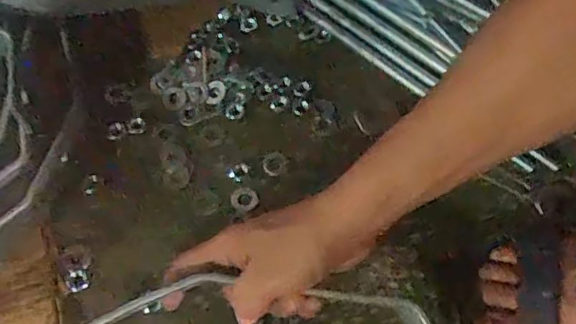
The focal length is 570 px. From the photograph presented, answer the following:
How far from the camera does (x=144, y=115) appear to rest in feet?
1.874

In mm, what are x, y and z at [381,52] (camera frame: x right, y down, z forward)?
(99, -116, 603)

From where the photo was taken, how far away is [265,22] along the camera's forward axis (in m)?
0.638

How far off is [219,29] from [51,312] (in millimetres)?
334

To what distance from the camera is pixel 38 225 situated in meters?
0.489

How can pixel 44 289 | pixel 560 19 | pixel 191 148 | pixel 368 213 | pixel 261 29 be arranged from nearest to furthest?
pixel 560 19 < pixel 368 213 < pixel 44 289 < pixel 191 148 < pixel 261 29

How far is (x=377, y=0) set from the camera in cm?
61.6

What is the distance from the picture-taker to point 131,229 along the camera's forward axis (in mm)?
519

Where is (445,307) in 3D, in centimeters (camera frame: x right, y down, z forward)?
(13.5, 12.4, 48.7)

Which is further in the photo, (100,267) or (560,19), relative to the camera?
(100,267)

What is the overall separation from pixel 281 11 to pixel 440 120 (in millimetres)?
318

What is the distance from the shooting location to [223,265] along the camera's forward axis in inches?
16.22

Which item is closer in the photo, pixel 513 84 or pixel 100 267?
pixel 513 84

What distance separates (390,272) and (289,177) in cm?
13.1

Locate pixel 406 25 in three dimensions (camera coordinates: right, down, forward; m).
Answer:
(0.126, -0.146, 0.607)

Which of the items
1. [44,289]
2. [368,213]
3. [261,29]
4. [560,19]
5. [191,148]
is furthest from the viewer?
[261,29]

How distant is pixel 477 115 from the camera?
36.7cm

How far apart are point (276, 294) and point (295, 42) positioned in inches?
13.17

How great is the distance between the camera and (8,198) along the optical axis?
1.578ft

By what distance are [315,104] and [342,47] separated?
0.283 feet

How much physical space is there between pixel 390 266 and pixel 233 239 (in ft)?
0.570

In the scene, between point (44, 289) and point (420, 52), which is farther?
point (420, 52)

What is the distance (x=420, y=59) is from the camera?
1.970 feet
